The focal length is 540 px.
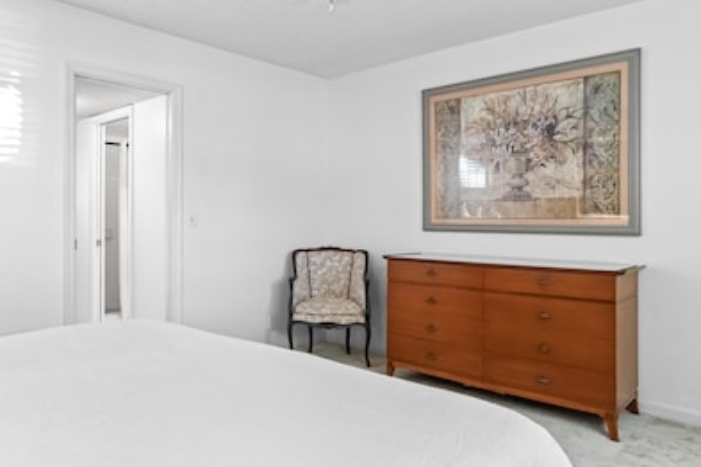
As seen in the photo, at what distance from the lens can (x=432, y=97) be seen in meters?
4.29

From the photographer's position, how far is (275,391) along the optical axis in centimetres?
153

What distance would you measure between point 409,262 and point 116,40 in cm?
245

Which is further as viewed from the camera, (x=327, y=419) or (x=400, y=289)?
(x=400, y=289)

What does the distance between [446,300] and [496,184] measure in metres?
0.95

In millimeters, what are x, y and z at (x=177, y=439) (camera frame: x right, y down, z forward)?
(-388, 458, 1178)

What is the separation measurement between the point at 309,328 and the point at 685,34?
10.3 feet

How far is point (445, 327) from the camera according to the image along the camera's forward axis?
3.66 meters

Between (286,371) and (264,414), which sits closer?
(264,414)

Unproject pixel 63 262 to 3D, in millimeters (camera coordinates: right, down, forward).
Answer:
(-1733, 178, 3087)

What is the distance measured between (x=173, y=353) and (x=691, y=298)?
2.93 meters

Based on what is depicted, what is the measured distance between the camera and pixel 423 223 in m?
4.38

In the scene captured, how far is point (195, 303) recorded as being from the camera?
12.9ft

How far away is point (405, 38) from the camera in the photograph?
3934 millimetres

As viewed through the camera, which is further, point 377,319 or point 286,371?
point 377,319

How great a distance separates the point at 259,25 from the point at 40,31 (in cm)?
136

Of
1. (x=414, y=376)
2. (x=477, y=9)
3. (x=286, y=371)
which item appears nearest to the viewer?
(x=286, y=371)

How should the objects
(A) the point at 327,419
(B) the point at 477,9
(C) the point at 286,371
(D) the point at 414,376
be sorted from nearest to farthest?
1. (A) the point at 327,419
2. (C) the point at 286,371
3. (B) the point at 477,9
4. (D) the point at 414,376

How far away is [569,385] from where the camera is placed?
3199 mm

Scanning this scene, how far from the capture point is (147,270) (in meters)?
4.08

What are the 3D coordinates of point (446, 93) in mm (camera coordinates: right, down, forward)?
(706, -1062, 4217)

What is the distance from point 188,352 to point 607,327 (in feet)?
7.37

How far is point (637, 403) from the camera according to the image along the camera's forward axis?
354cm
